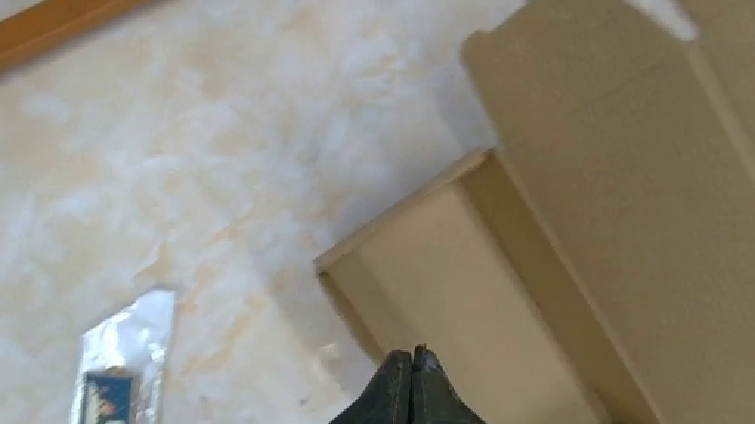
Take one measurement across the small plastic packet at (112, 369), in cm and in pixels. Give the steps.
Physical size ≈ 4.4 cm
Edge pixels: (80, 365), (161, 377)
Size in the image = √((161 − 80)² + (377 − 365)²) = 82 px
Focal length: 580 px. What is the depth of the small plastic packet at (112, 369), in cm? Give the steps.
Depth = focal length × physical size ÷ size in the image = 580 × 4.4 ÷ 82 = 31.1 cm
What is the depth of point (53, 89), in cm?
32.1
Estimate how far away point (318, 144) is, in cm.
33.2
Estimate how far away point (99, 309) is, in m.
0.32
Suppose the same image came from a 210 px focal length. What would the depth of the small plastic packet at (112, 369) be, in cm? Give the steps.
Depth = focal length × physical size ÷ size in the image = 210 × 4.4 ÷ 82 = 11.3 cm
